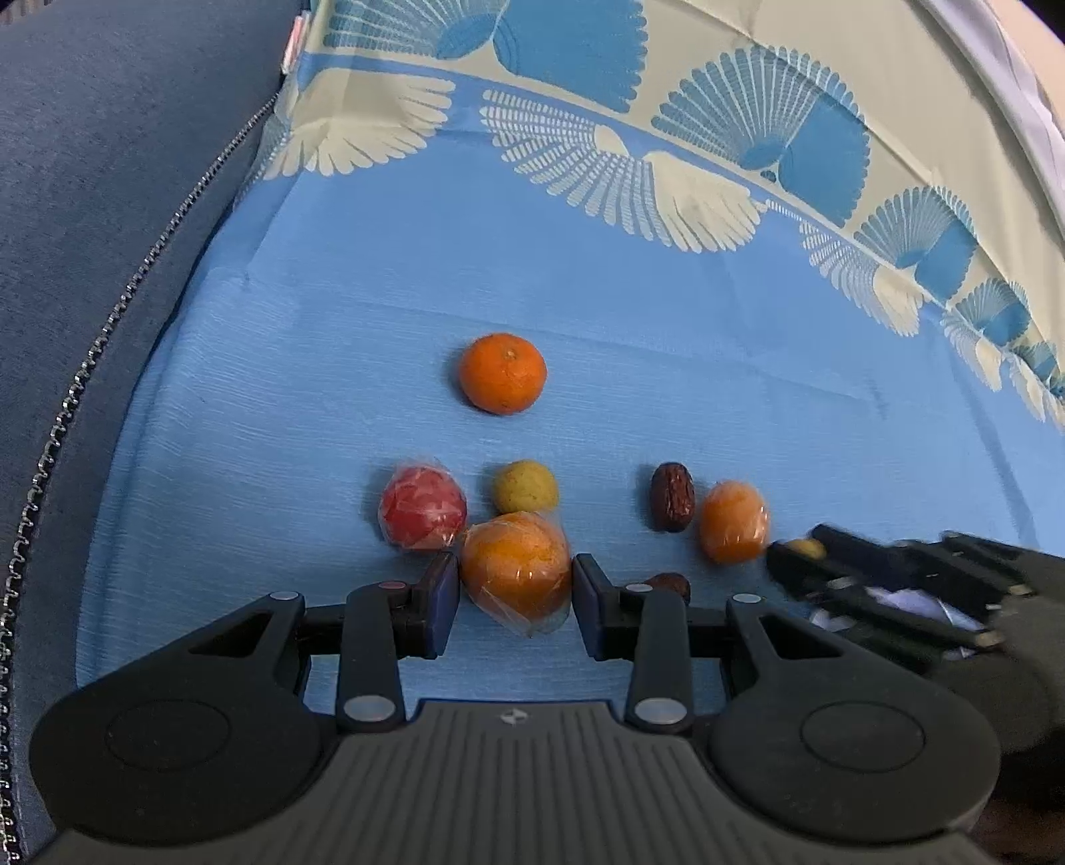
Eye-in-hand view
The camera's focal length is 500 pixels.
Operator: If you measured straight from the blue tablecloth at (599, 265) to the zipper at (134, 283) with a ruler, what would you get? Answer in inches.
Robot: 10in
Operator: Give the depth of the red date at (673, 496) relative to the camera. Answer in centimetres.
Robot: 21cm
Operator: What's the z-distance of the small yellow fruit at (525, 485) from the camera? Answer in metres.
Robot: 0.19m
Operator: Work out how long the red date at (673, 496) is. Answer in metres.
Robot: 0.03m
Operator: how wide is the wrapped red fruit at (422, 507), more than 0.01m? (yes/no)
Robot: Yes
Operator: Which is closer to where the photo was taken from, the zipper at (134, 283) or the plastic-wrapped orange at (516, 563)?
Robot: The plastic-wrapped orange
